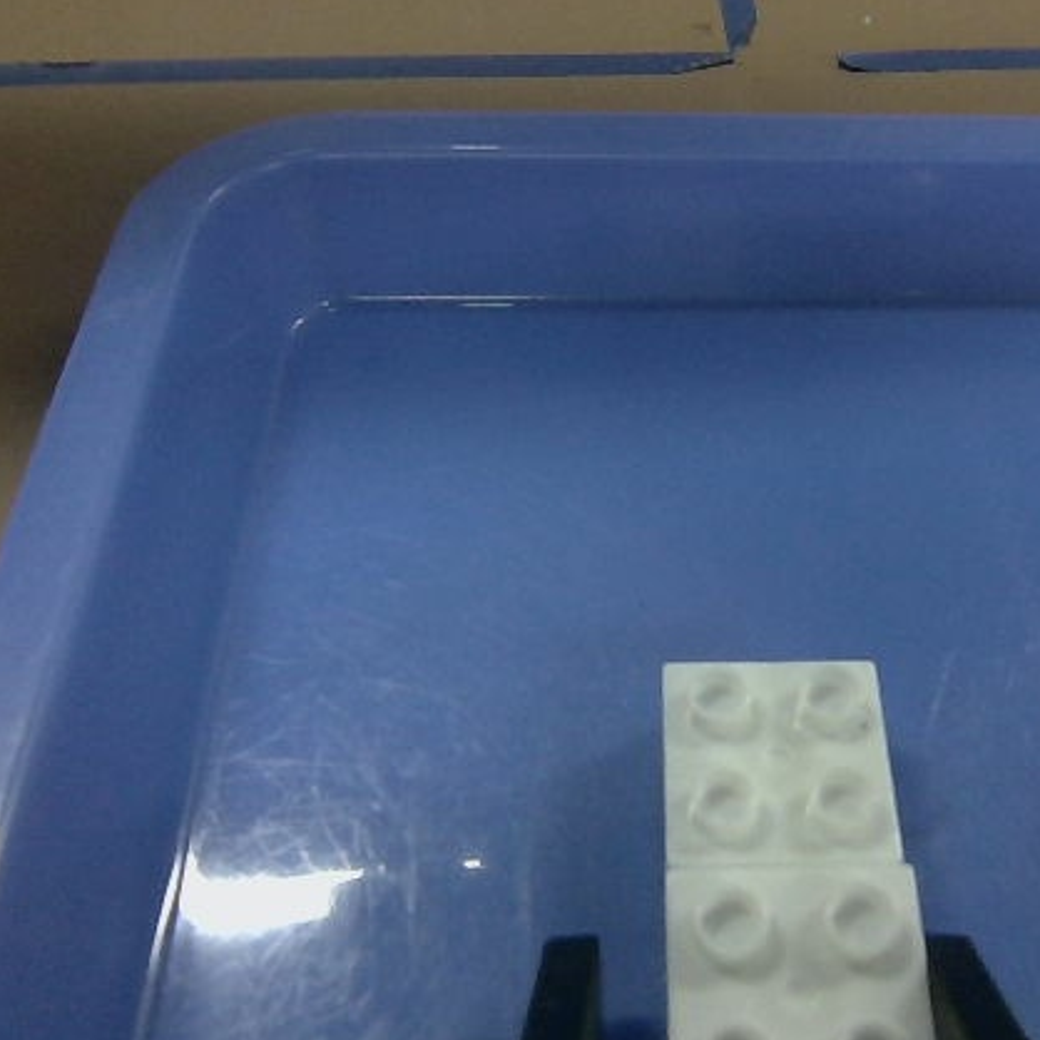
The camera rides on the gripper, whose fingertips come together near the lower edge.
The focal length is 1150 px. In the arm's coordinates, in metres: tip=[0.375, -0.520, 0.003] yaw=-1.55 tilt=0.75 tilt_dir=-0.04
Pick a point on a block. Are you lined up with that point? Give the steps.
Block: at (775, 747)
Spot straight below the gripper: (759, 1011)
Offset right in the picture: about 0.003 m
Offset up in the picture: about 0.031 m
Picture right, in the arm's axes = (cos(yaw), sin(yaw)) = (cos(-1.55), sin(-1.55)) = (0.021, -1.000)
Picture up, in the arm's axes = (-sin(yaw), cos(yaw)) = (1.000, 0.021)
Move = offset right * picture right + offset up * picture up = 0.003 * (0.021, -1.000) + 0.031 * (1.000, 0.021) = (0.031, -0.002) m
New position = tip + move = (0.375, -0.520) + (0.031, -0.002) = (0.406, -0.522) m
Distance to move = sqrt(0.031^2 + (-0.002)^2) = 0.031 m
Lined up (within 0.02 m)? 0.031 >= 0.02, so no
